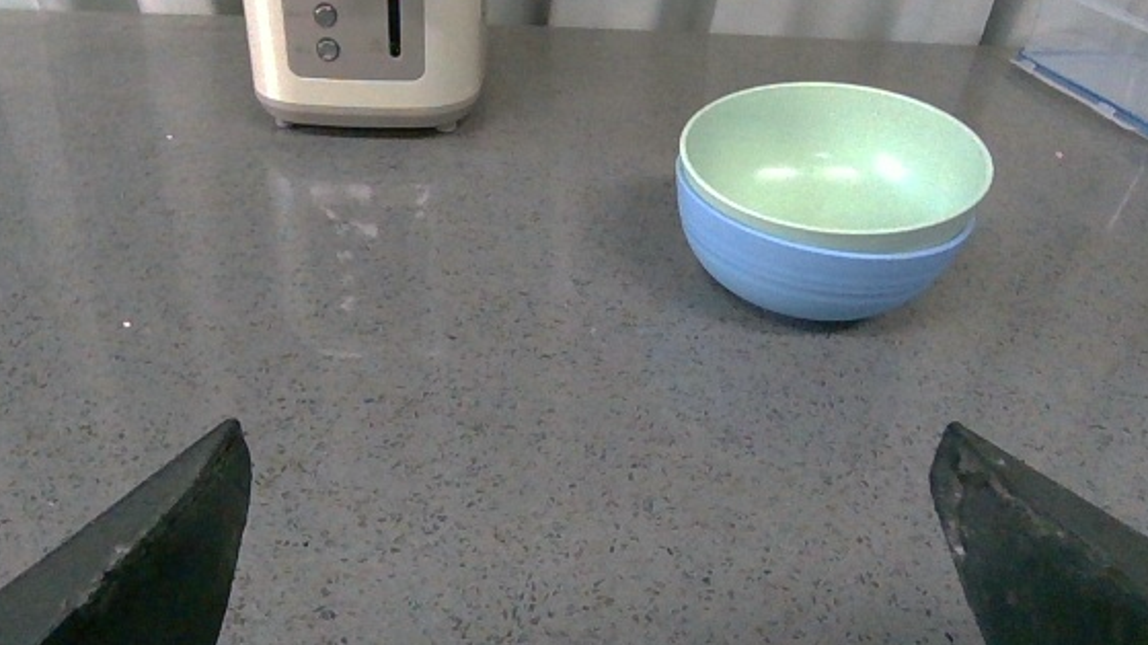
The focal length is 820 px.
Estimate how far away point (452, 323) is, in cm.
37.4
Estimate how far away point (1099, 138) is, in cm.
59.2
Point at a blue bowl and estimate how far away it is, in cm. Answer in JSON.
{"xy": [791, 278], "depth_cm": 35.0}
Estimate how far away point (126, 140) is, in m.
0.533
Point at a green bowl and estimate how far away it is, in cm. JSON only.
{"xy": [832, 165], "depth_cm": 43.8}
